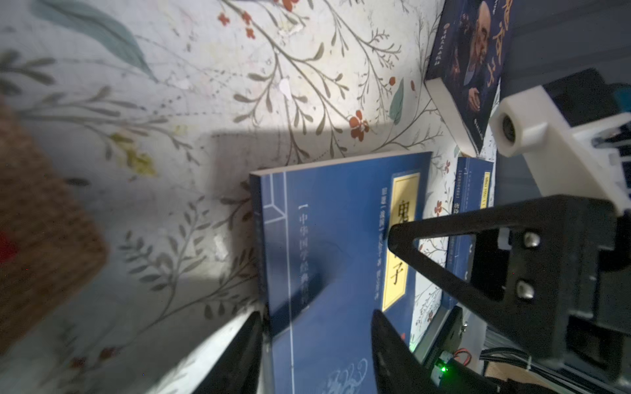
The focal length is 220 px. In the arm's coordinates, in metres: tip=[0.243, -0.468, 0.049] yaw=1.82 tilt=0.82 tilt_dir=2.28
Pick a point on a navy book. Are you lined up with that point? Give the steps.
Navy book: pixel (327, 207)
Going straight down, the gripper lands at: (305, 314)
Gap right in the image: about 0.012 m
Gap up in the image: about 0.046 m
Image right, in the arm's axes = (cos(yaw), sin(yaw)) = (cos(1.82), sin(1.82)) = (-0.247, 0.969)
Image up, in the arm's axes = (-sin(yaw), cos(yaw)) = (-0.969, -0.247)
Move = gap right * image right + gap up * image up = 0.012 * (-0.247, 0.969) + 0.046 * (-0.969, -0.247) = (-0.048, 0.000) m
Goal = tip + move = (0.243, -0.468) + (-0.048, 0.000) = (0.195, -0.468) m
Length of the move = sqrt((-0.048)^2 + 0.000^2) = 0.048 m
Lined up (within 0.02 m)? 0.048 >= 0.02, so no
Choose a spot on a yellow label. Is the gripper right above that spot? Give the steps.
Yellow label: pixel (404, 184)
Going straight down, the gripper lands at: (305, 314)
Gap right in the image: about 0.076 m
Gap up in the image: about 0.051 m
Image right, in the arm's axes = (cos(yaw), sin(yaw)) = (cos(1.82), sin(1.82)) = (-0.247, 0.969)
Image up, in the arm's axes = (-sin(yaw), cos(yaw)) = (-0.969, -0.247)
Move = gap right * image right + gap up * image up = 0.076 * (-0.247, 0.969) + 0.051 * (-0.969, -0.247) = (-0.068, 0.061) m
Goal = tip + move = (0.243, -0.468) + (-0.068, 0.061) = (0.175, -0.407) m
Length of the move = sqrt((-0.068)^2 + 0.061^2) = 0.091 m
Lined up (within 0.02 m)? 0.091 >= 0.02, so no
